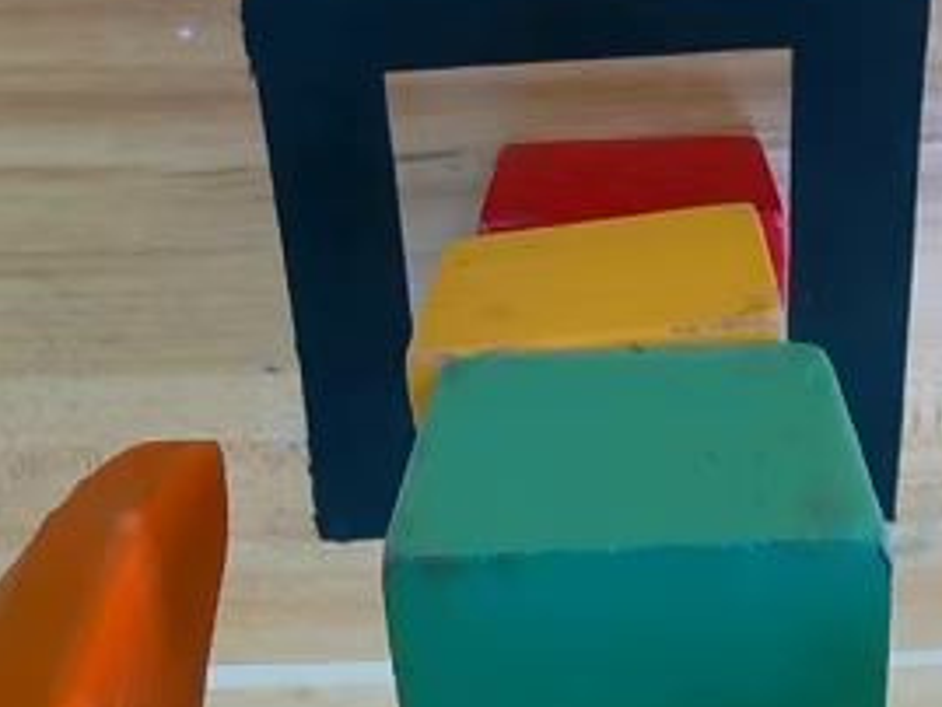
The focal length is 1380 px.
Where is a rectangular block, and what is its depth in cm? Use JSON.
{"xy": [681, 274], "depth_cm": 15.8}
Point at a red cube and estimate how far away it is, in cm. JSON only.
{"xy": [558, 183], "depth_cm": 19.8}
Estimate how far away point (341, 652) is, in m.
0.259
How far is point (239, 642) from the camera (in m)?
0.259
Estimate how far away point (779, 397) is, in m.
0.126
